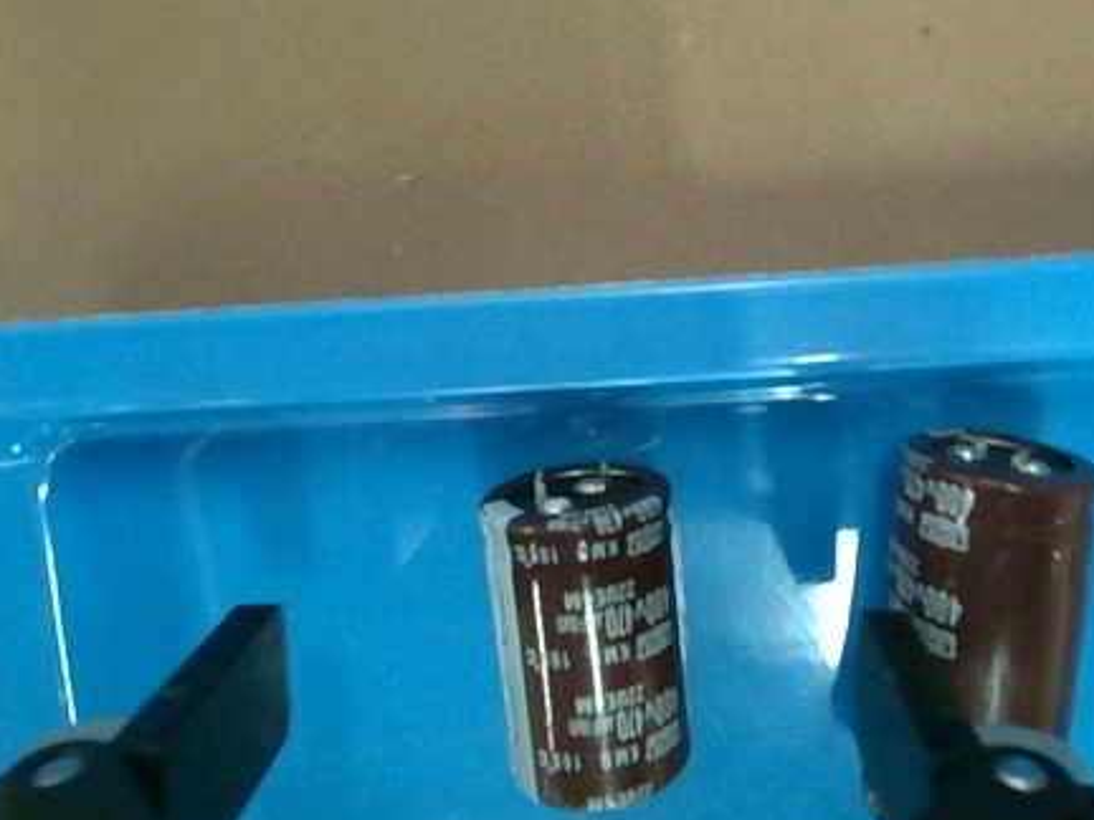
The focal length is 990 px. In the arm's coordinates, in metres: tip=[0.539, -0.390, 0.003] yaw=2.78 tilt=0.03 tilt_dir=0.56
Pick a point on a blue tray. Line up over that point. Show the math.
Blue tray: at (54, 497)
Going straight down, the gripper lands at: (571, 662)
Gap right in the picture ≈ -0.092 m
Gap up in the picture ≈ 0.026 m
Picture right, in the arm's axes = (cos(yaw), sin(yaw)) = (cos(2.78), sin(2.78)) = (-0.935, 0.354)
Picture up, in the arm's axes = (-sin(yaw), cos(yaw)) = (-0.354, -0.935)
Move = gap right · picture right + gap up · picture up = -0.092 · (-0.935, 0.354) + 0.026 · (-0.354, -0.935) = (0.077, -0.057) m
Goal = tip + move = (0.539, -0.390) + (0.077, -0.057) = (0.616, -0.447) m
Distance to move = √(0.077² + (-0.057)²) = 0.096 m
Lined up already (within 0.02 m)? 0.096 ≥ 0.02, so no
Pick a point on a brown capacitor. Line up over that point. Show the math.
Brown capacitor: at (993, 509)
Going straight down, the gripper lands at: (571, 662)
Gap right in the picture ≈ 0.064 m
Gap up in the picture ≈ 0.033 m
Picture right, in the arm's axes = (cos(yaw), sin(yaw)) = (cos(2.78), sin(2.78)) = (-0.935, 0.354)
Picture up, in the arm's axes = (-sin(yaw), cos(yaw)) = (-0.354, -0.935)
Move = gap right · picture right + gap up · picture up = 0.064 · (-0.935, 0.354) + 0.033 · (-0.354, -0.935) = (-0.072, -0.008) m
Goal = tip + move = (0.539, -0.390) + (-0.072, -0.008) = (0.467, -0.398) m
Distance to move = √((-0.072)² + (-0.008)²) = 0.072 m
Lined up already (within 0.02 m)? 0.072 ≥ 0.02, so no
